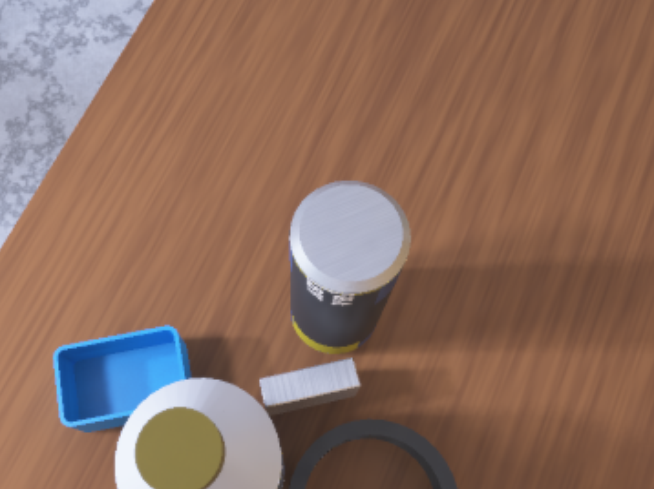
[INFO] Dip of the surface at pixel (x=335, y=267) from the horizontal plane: 1°
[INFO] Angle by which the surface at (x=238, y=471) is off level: 58°
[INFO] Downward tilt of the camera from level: 69°
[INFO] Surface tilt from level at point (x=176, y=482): 0°
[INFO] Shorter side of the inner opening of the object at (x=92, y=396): 4 centimeters
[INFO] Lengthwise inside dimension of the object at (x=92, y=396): 7 centimeters
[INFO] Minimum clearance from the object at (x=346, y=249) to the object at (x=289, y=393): 1 centimeter
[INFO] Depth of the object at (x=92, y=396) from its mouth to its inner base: 3 centimeters
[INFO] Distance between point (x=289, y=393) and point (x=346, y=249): 11 centimeters
